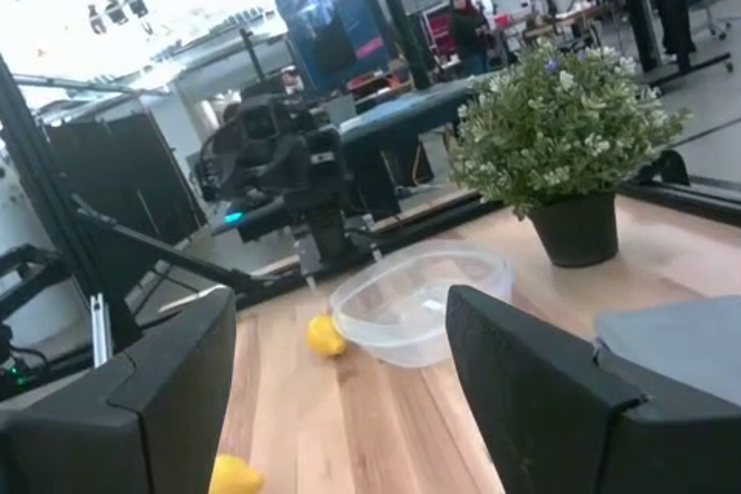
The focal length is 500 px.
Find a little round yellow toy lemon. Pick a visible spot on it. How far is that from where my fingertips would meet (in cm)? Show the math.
Where the fingertips would meet: at (344, 304), depth ≈ 10.9 cm
Little round yellow toy lemon: at (326, 340), depth ≈ 52.3 cm
Forward = object depth - fingertip depth = 52.3 - 10.9 = 41.4 cm
Right of the fingertips ≈ 2.1 cm
Down from the fingertips ≈ 10.8 cm
Total distance = √(forward² + right² + down²) = √(41.4² + 2.1² + 10.8²) = 42.8 cm
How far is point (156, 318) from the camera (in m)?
0.811
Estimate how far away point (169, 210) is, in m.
4.383
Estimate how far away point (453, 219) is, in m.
0.758
